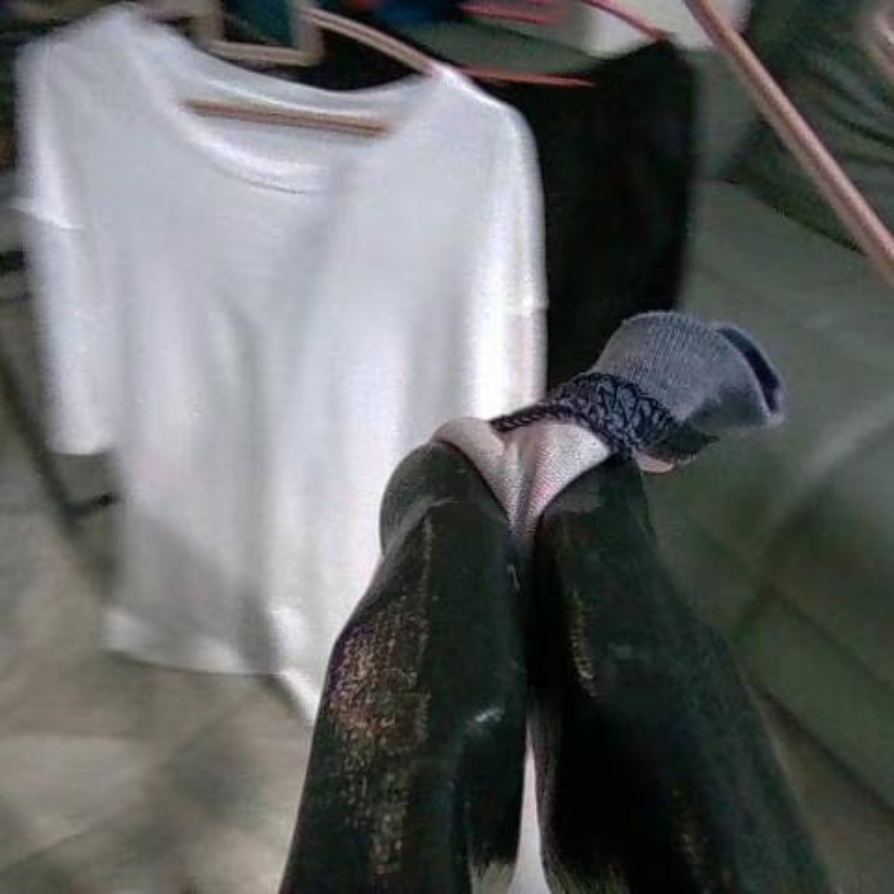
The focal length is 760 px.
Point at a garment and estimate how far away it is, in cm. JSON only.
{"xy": [270, 302], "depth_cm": 63.7}
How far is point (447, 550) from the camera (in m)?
0.07
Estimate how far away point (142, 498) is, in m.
0.80
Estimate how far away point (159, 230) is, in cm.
62.3
